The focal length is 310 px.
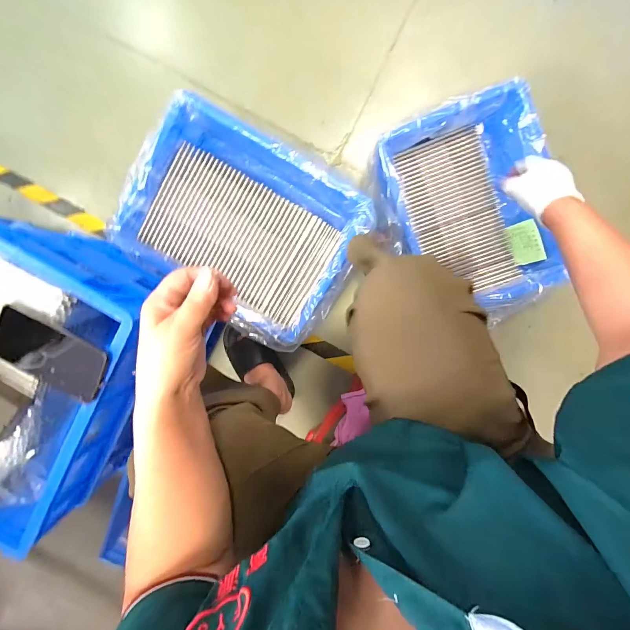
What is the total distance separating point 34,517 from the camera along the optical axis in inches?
16.64

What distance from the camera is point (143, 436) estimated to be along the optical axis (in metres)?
0.267

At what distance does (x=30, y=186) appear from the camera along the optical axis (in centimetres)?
77.9

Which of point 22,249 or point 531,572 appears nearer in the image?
point 531,572

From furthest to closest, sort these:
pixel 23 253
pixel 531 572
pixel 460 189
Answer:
pixel 460 189 > pixel 23 253 > pixel 531 572

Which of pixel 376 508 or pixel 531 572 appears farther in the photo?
pixel 376 508

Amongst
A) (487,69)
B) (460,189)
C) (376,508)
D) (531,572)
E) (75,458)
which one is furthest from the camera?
(487,69)

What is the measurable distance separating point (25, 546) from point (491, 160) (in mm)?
1070

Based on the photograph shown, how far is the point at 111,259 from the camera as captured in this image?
0.529 meters

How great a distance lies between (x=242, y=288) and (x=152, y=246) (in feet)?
0.652

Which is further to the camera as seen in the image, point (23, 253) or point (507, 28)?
point (507, 28)

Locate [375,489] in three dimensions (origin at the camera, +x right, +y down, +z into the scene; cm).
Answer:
(4.3, 12.5, 22.0)

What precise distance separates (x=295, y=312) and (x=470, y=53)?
815mm

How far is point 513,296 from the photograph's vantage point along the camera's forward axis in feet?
2.056

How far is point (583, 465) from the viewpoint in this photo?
0.503 feet

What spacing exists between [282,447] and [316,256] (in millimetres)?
349

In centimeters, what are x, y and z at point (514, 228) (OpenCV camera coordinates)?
(45.6, -19.8, 70.0)

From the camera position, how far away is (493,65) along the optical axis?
0.789 metres

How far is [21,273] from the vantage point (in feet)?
1.283

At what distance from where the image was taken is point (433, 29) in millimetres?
760

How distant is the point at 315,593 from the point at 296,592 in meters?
0.011

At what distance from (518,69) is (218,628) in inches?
45.87

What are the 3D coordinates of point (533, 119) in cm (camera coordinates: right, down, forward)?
(42.3, -37.8, 59.2)
